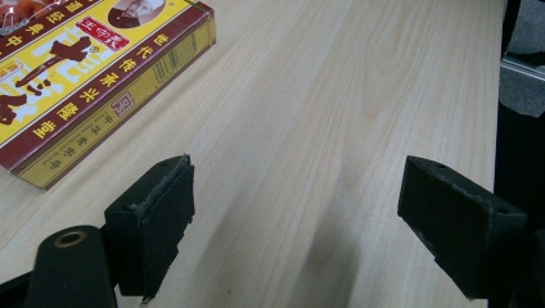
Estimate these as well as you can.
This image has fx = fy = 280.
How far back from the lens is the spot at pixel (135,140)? 0.138 metres
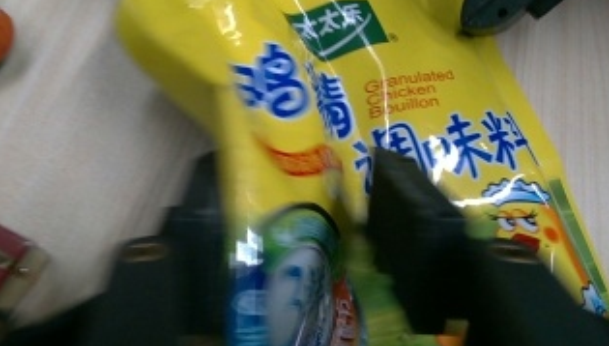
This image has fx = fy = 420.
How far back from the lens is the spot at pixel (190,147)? 0.115 metres
